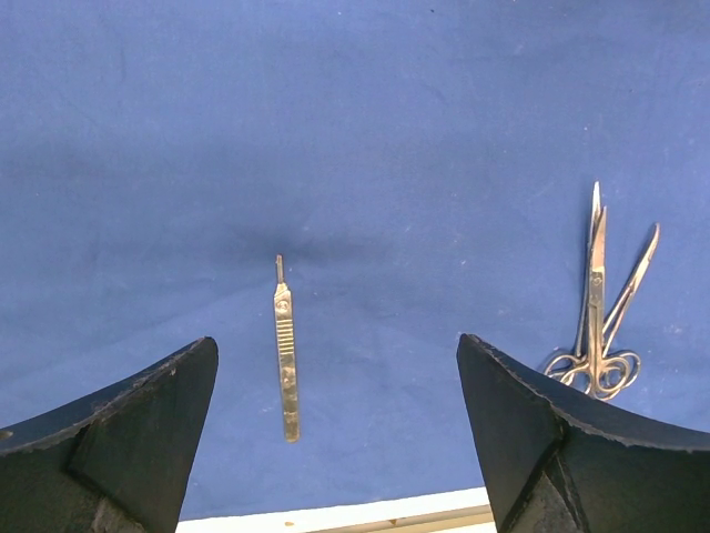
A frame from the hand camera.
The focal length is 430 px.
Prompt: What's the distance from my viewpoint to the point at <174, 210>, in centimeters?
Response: ~21.5cm

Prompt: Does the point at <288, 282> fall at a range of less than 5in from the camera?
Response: no

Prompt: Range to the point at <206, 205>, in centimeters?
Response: ~21.7cm

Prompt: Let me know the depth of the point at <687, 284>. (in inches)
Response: ~11.3in

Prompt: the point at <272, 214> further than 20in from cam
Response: no

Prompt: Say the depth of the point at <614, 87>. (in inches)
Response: ~9.3in

